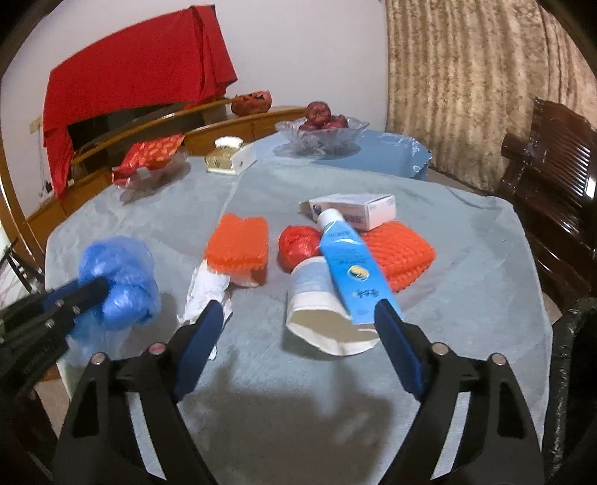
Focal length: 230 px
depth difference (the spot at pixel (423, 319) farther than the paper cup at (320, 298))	34 millimetres.
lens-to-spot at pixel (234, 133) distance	1135 millimetres.
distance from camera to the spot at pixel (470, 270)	221 millimetres.
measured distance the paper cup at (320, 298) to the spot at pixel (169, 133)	1360 millimetres.
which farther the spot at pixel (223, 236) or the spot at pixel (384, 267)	The spot at pixel (223, 236).
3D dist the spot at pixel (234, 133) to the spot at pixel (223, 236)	1120 millimetres.
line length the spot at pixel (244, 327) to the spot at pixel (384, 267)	142 millimetres.
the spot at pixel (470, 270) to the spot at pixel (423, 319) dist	104 millimetres.
